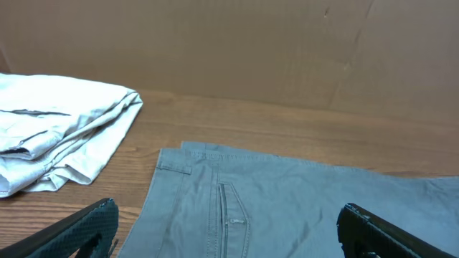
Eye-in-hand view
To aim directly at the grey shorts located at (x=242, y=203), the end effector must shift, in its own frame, down.
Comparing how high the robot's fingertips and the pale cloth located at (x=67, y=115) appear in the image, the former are lower.
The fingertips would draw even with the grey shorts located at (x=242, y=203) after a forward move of 17 cm.
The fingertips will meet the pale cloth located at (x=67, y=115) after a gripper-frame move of 25 cm to the left, 6 cm down and 25 cm forward.
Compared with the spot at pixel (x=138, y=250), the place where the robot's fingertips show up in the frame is higher.
